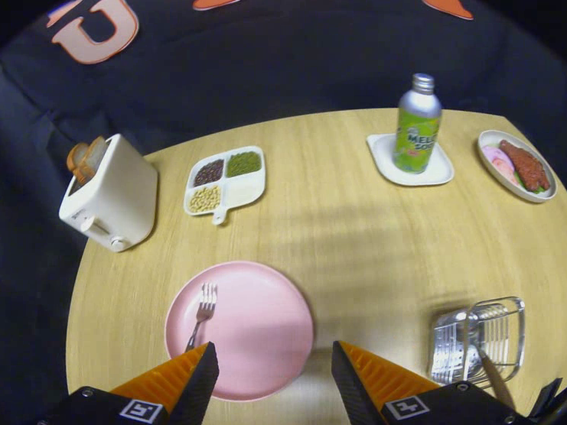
point (240, 368) / point (208, 411) distance (m) ... 0.11
point (118, 170) / point (177, 381) distance (m) ... 0.41
point (344, 228) / point (155, 112) distance (m) ... 0.66
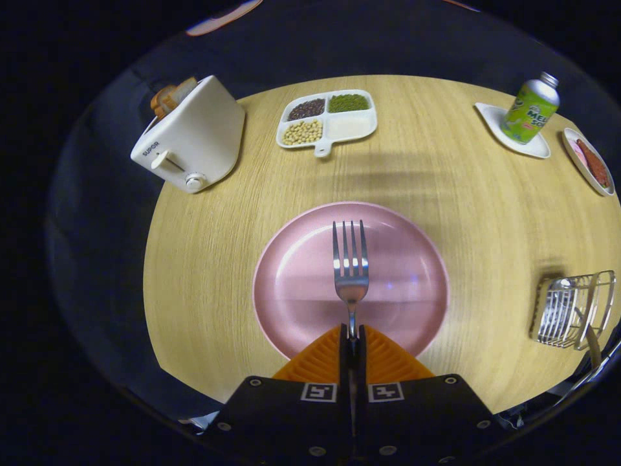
point (314, 259) / point (414, 314) distance (m) ... 0.13
point (248, 180) / point (431, 347) distance (m) ... 0.37
point (459, 110) / point (311, 105) distance (m) ... 0.27
